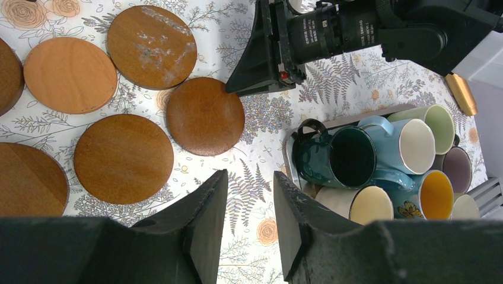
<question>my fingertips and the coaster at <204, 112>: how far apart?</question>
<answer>Around 22 cm</answer>
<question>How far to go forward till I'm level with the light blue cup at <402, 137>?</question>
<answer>Around 17 cm</answer>
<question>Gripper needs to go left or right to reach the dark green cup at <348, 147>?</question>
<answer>Right</answer>
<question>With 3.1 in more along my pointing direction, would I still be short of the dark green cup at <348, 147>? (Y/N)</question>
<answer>Y</answer>
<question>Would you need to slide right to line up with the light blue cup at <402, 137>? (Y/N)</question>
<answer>Y</answer>
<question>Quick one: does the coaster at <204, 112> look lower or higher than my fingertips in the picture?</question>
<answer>Higher</answer>
